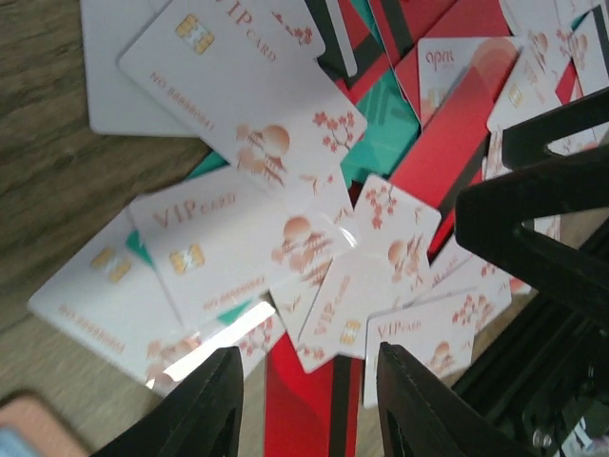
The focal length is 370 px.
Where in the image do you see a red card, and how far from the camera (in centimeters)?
(297, 387), 17.9 centimeters

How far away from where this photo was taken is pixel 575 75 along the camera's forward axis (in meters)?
0.25

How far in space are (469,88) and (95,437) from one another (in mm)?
232

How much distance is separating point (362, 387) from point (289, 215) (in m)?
0.11

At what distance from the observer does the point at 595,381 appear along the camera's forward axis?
283mm

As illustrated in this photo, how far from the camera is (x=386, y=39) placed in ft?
0.56

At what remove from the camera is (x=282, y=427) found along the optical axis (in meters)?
0.18

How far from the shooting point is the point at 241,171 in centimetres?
14.7

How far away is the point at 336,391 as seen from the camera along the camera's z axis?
191 mm

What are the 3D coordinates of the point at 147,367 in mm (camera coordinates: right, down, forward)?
(-63, 53, 145)

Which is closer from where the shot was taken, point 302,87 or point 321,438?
point 302,87

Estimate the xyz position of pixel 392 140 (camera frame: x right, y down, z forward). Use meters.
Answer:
(0.041, -0.044, 0.181)

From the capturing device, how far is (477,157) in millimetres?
208

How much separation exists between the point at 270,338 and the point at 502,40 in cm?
20.1

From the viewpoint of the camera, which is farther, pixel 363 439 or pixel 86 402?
pixel 363 439

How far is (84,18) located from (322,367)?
0.560 feet

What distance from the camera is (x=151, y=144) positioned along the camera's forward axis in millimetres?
136

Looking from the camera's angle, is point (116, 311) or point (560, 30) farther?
point (560, 30)
